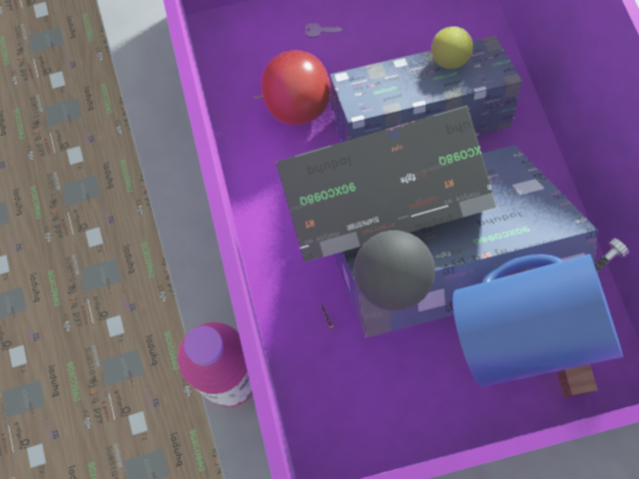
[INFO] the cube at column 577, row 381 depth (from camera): 72 cm.
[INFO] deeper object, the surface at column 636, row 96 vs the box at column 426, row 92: The box at column 426, row 92.
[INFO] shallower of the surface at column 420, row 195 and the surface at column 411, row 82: The surface at column 420, row 195.
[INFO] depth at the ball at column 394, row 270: 57 cm.
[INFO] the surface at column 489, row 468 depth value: 72 cm.
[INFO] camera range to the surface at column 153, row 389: 149 cm.
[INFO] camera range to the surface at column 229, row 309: 77 cm.
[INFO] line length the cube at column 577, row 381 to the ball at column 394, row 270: 27 cm.
